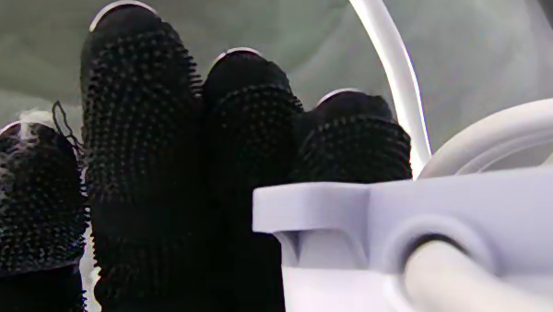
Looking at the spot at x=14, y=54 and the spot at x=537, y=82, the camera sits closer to the spot at x=14, y=54.
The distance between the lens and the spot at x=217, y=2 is 27.5 inches.
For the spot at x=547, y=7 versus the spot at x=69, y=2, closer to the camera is the spot at x=69, y=2.
